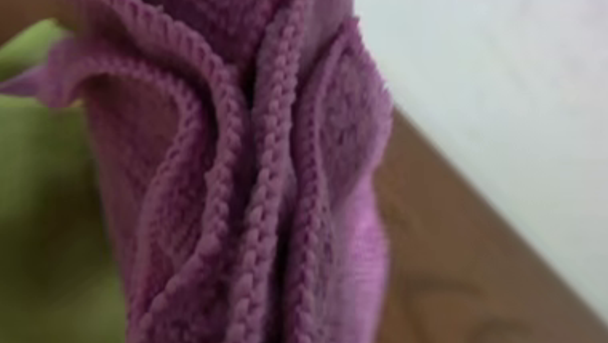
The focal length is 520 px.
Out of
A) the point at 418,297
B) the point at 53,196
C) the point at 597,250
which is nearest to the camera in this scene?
the point at 53,196

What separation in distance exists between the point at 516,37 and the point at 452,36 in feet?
0.117

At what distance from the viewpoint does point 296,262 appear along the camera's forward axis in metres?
0.081

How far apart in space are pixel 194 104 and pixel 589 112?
32.8 centimetres

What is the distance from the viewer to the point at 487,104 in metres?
0.370

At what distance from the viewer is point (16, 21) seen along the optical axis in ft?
0.646

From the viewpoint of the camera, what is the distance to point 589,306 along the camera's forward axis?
0.552 meters

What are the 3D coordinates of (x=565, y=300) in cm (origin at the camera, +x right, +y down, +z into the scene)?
(24.9, 12.4, 51.5)

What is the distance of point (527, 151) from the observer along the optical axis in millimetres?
400

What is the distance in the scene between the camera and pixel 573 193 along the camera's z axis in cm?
42.7

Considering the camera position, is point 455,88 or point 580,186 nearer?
point 455,88

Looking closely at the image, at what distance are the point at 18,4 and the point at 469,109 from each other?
0.290 metres

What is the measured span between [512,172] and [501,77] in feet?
0.340

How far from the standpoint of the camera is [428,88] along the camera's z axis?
36.7 centimetres

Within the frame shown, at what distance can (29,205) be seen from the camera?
0.576ft

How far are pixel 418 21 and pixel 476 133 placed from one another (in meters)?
0.110

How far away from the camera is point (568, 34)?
30.8 centimetres

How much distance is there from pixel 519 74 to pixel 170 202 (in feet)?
0.979

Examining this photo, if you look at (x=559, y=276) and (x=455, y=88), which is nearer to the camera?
(x=455, y=88)

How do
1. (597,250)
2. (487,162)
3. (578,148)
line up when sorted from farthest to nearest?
(597,250) → (487,162) → (578,148)

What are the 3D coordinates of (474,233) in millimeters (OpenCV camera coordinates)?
(131, 48, 415)

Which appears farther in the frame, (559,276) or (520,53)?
(559,276)

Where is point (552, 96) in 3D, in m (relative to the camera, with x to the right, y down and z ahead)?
(0.158, -0.047, 0.350)
